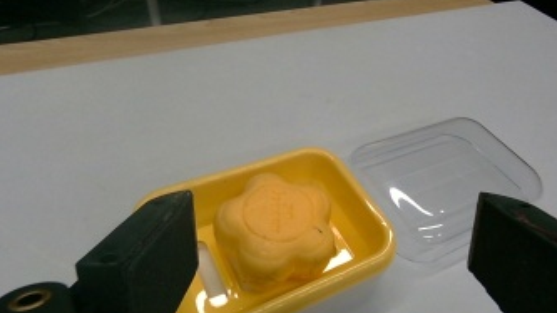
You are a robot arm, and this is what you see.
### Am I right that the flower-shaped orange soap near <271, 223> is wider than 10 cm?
Nope

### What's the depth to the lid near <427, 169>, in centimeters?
About 28.8 cm

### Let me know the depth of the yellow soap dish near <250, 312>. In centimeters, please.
About 16.4 cm

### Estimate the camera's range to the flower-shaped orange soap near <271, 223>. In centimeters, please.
About 18.3 cm

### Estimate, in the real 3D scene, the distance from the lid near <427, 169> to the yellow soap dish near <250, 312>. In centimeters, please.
About 18.9 cm

